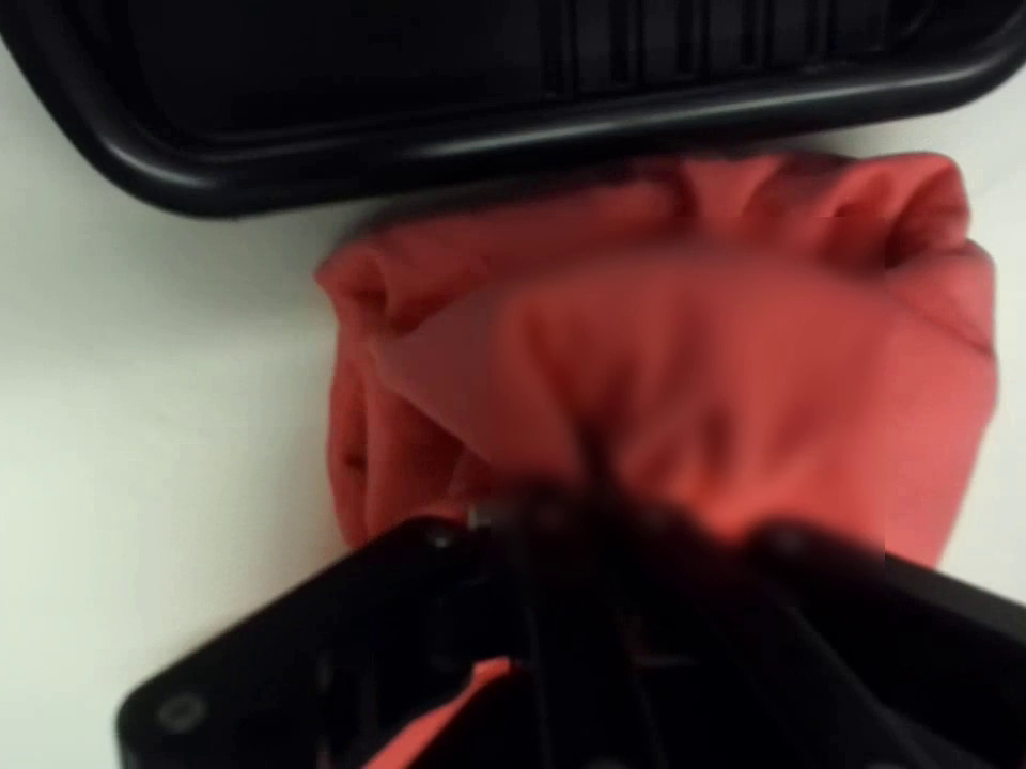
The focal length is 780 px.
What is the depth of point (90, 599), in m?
0.237
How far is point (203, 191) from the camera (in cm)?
17.6
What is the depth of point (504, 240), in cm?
18.1
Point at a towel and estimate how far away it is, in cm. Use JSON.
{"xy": [798, 374], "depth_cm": 14.5}
